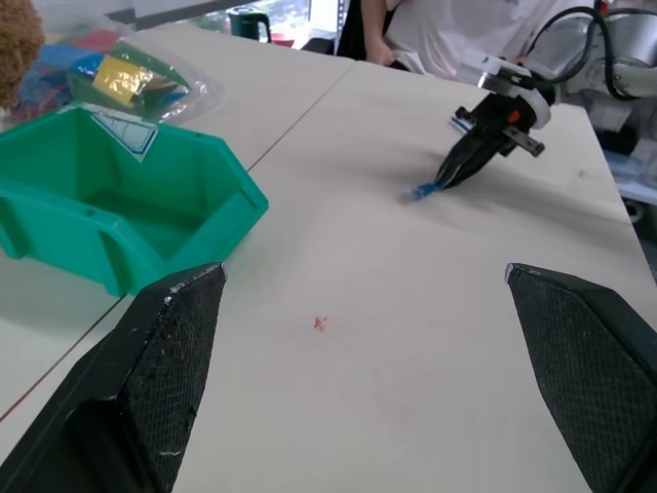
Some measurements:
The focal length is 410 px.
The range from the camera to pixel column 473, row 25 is 94.8 cm.
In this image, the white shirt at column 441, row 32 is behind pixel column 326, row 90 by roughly 33.6 cm.
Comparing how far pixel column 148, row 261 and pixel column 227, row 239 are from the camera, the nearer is pixel column 148, row 261.
